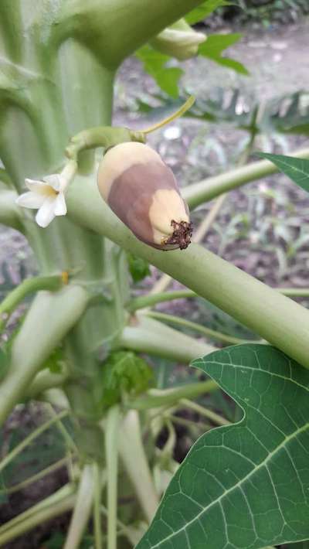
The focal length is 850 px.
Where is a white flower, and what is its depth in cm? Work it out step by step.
Location: (45, 198)
Endpoints: (35, 220), (58, 174)
Span in pixels = sqrt((58 - 35)^2 + (220 - 174)^2) = 51 px
Real span ≈ 2.7 cm
Distance from the camera = focal length * real span / span in pixels = 850 * 2.7 / 51 = 45.0 cm
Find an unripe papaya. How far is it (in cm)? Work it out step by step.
Location: (144, 196)
Endpoints: (111, 148), (182, 249)
Span in pixels = sqrt((182 - 111)^2 + (249 - 148)^2) = 123 px
Real span ≈ 6.3 cm
Distance from the camera = focal length * real span / span in pixels = 850 * 6.3 / 123 = 43.5 cm
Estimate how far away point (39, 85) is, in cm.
50.0
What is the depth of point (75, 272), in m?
0.570
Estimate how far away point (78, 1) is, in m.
0.471
